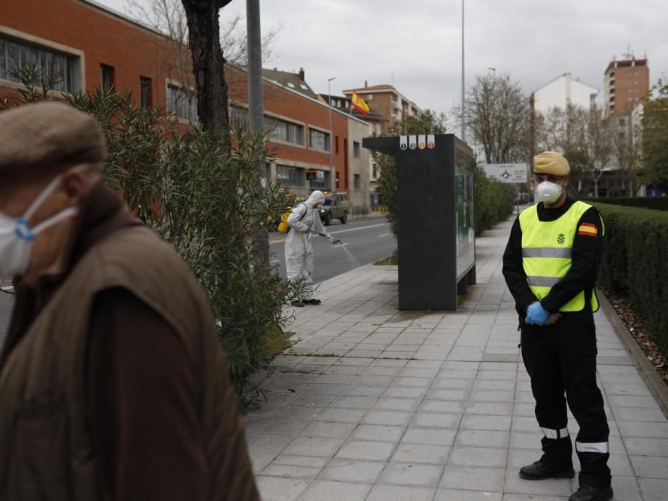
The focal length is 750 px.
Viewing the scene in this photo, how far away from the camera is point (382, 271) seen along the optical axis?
1717 centimetres

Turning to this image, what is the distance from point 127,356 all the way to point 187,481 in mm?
255

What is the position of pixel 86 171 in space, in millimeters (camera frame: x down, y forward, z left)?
(-151, 1432, 475)

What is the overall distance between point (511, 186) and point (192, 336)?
56.4 m

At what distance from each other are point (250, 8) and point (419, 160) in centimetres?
323

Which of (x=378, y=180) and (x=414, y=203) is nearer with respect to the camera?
(x=414, y=203)

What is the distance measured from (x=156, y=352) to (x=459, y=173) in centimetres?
1038

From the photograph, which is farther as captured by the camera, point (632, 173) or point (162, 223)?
point (632, 173)

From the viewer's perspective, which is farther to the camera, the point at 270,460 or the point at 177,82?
the point at 177,82

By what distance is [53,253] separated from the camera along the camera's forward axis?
1400 mm

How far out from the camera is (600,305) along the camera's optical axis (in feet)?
36.5

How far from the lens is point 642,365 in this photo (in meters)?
6.97

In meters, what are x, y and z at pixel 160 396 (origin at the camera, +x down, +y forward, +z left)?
(0.26, 1.33, 0.31)

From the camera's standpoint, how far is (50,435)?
1361mm

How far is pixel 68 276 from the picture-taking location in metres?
1.40

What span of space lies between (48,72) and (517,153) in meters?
55.9

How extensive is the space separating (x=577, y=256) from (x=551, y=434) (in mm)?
1054

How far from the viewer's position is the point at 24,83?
4.61 metres

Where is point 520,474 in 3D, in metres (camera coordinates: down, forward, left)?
(1.31, 4.36, -1.09)

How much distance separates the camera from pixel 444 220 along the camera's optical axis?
35.3 ft

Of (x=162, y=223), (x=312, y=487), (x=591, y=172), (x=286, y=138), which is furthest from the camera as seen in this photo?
(x=591, y=172)

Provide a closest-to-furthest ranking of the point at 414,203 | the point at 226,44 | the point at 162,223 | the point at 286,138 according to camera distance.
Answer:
the point at 162,223
the point at 414,203
the point at 226,44
the point at 286,138

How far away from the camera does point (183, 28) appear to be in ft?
97.2
